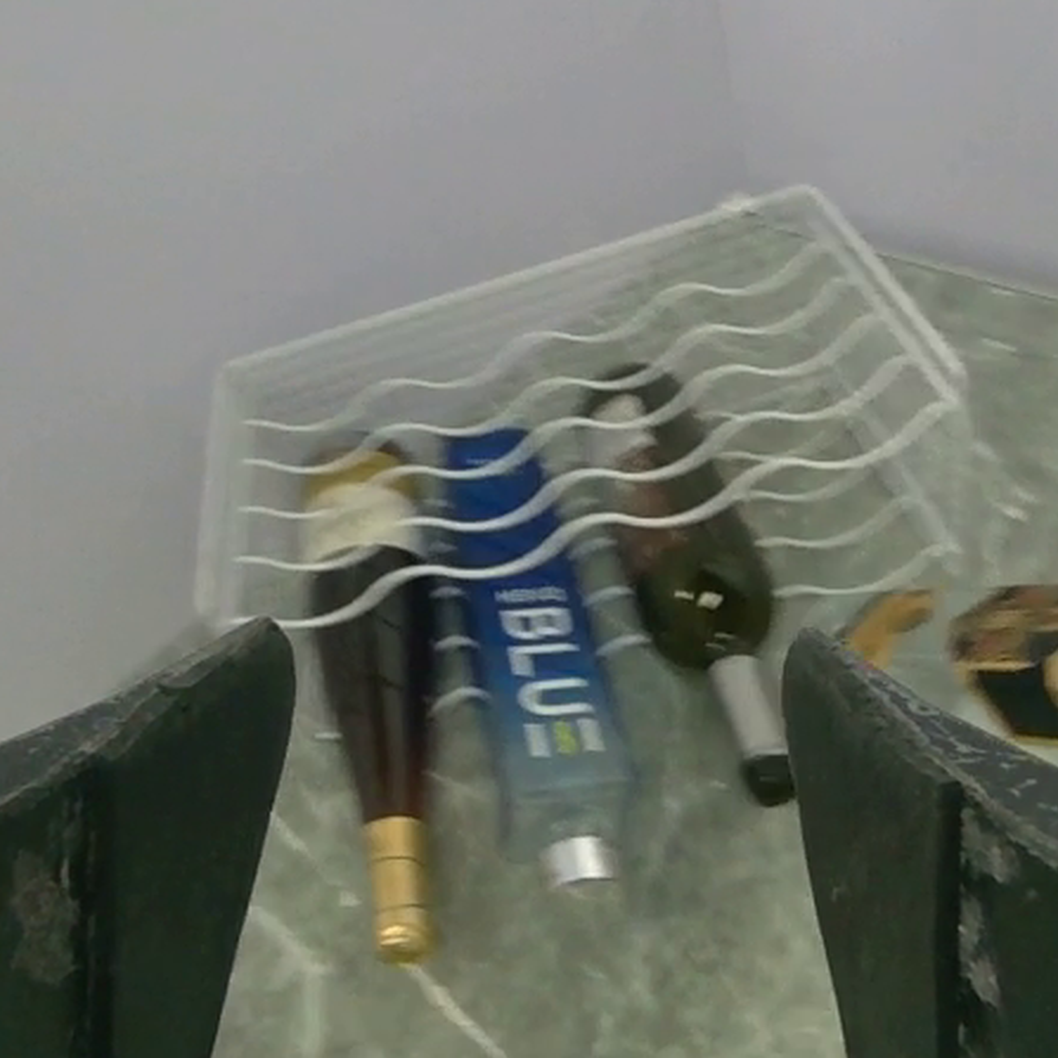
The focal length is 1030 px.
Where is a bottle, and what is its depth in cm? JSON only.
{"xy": [694, 566], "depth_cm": 52.6}
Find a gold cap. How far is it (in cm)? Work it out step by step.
Pixel: (394, 836)
Edge pixels: (392, 817), (409, 963)
Span in the image = sqrt((409 - 392)^2 + (963 - 817)^2) = 147 px
Physical span: about 6.5 cm
Depth = focal length * physical span / span in the image = 1030 * 6.5 / 147 = 45.5 cm
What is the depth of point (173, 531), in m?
0.653
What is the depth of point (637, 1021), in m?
0.441
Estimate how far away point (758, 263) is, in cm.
60.2
